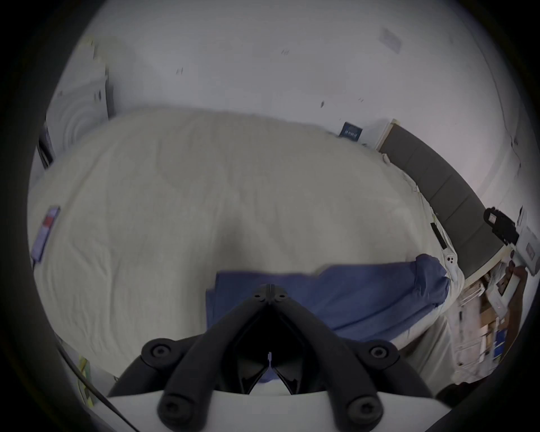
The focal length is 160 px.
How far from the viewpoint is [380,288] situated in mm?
259

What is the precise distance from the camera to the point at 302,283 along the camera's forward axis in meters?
0.240

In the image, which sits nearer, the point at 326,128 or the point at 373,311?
the point at 373,311

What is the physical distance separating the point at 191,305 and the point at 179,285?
0.111 ft

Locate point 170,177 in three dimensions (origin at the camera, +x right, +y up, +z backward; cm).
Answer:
(-23.3, 9.1, -31.7)

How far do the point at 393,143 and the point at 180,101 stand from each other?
154.7cm

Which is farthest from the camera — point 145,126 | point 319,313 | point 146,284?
point 145,126

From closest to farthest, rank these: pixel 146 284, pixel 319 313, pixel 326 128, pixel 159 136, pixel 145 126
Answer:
pixel 146 284 → pixel 319 313 → pixel 159 136 → pixel 145 126 → pixel 326 128

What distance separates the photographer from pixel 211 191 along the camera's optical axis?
1.053 ft

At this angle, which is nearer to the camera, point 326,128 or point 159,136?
point 159,136

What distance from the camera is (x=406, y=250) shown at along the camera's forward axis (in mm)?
366

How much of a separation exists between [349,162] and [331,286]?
0.581m

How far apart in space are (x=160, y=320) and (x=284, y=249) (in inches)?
9.05

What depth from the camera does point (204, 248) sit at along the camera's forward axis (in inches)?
9.42

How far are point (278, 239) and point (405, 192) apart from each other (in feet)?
2.513

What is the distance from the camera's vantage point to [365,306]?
230mm

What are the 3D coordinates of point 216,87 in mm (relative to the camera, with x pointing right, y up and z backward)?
(-341, 817, -757)

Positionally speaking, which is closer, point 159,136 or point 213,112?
point 159,136

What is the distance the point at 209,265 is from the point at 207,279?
2.4 centimetres

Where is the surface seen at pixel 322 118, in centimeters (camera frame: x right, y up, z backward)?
(36.9, 70.0, -96.4)

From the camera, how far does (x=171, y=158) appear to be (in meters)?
0.362

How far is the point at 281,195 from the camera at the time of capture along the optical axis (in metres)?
0.366

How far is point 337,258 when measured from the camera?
294mm
